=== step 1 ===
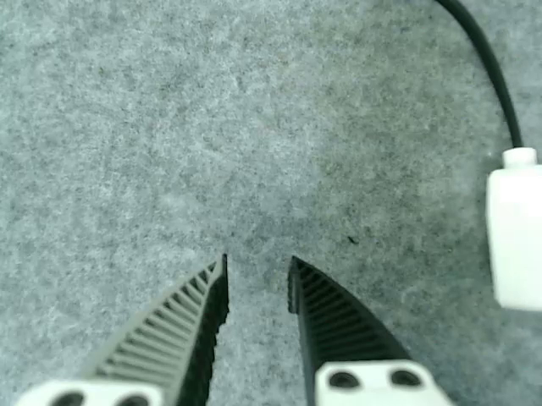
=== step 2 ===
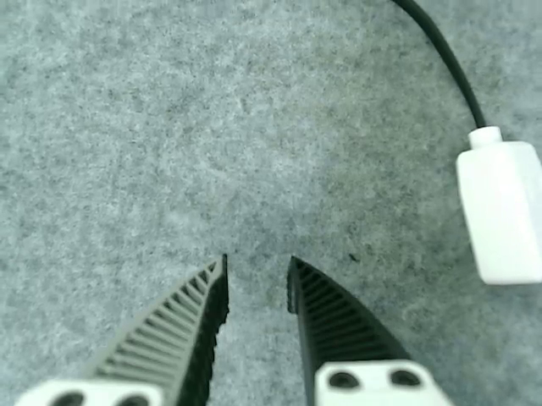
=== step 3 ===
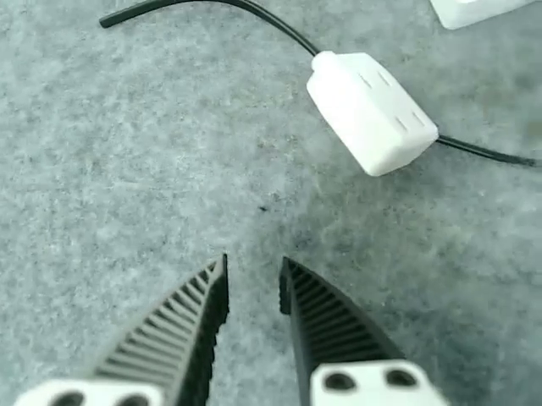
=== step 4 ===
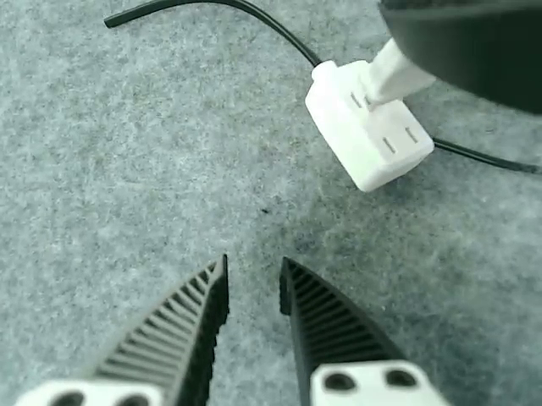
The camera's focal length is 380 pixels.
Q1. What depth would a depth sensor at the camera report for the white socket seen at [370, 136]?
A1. approximately 0.142 m

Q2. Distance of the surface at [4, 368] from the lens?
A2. approximately 0.165 m

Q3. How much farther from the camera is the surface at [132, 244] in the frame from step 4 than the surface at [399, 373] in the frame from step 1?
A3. 0.096 m

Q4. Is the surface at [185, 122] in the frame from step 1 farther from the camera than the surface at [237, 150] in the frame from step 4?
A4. no

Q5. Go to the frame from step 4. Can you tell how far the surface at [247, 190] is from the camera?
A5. approximately 0.169 m

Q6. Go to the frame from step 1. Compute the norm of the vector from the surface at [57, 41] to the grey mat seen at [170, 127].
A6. approximately 0.056 m

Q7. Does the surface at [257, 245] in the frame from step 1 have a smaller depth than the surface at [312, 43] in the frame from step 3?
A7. yes

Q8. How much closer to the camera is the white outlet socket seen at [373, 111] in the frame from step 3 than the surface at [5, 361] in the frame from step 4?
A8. 0.023 m

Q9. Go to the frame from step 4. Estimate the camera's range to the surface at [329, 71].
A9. approximately 0.155 m

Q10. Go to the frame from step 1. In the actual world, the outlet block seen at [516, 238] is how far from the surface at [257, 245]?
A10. approximately 0.089 m

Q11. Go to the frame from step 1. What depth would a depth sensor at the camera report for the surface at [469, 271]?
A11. approximately 0.151 m

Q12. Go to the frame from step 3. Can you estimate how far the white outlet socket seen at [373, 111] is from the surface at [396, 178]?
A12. approximately 0.034 m

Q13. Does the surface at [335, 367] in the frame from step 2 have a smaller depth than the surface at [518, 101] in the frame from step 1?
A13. yes

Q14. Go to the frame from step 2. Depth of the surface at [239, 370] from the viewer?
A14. approximately 0.148 m

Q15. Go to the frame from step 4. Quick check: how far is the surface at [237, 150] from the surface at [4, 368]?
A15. approximately 0.139 m

